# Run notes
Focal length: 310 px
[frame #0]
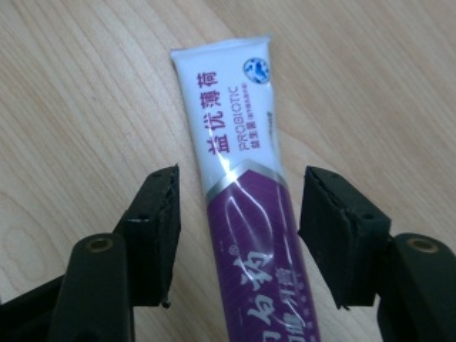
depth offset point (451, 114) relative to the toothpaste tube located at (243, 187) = 4 cm.
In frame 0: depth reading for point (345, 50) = 15 cm.
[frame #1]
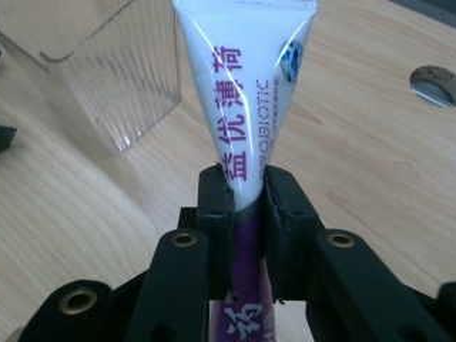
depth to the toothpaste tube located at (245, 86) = 9 cm.
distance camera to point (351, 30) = 32 cm.
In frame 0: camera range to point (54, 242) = 12 cm.
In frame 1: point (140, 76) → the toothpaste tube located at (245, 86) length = 14 cm.
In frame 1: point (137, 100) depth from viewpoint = 22 cm.
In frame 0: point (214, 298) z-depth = 13 cm.
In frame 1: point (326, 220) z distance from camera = 23 cm.
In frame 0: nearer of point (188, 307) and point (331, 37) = Point (188, 307).
